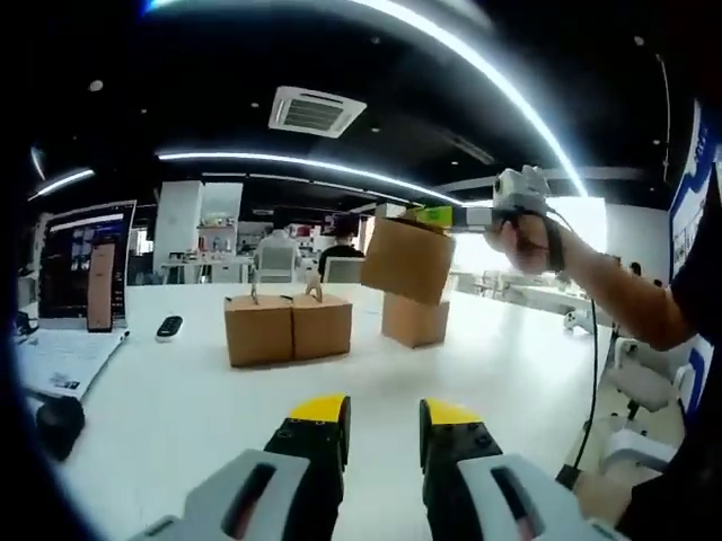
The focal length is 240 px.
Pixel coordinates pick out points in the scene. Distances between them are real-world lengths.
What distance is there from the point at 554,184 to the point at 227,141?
5.616 metres

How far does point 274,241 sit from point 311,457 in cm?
287.5

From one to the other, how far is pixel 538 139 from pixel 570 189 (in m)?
1.525

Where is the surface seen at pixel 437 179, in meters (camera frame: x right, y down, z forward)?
(1.206, -2.253, 4.412)

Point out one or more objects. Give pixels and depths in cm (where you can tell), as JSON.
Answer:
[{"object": "white table", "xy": [170, 395]}, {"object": "brown paper box", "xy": [407, 259], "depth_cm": 27.7}, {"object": "laptop", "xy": [79, 283]}, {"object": "dark mouse", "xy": [56, 419]}]

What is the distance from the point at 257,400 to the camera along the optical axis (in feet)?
0.719

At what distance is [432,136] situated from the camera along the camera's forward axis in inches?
108.50

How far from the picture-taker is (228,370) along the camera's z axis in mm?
266

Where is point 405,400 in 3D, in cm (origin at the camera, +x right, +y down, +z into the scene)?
(3.2, 13.0, 25.7)

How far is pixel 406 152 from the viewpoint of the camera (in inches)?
131.38

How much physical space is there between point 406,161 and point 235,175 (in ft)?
11.549

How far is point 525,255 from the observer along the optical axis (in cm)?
25.9

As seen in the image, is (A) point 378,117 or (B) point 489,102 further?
(A) point 378,117

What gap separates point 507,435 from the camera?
182 millimetres

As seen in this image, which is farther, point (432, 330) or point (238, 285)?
point (238, 285)

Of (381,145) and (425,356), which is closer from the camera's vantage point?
(425,356)

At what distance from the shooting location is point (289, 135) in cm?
270.6

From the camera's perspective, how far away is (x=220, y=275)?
2.612 m
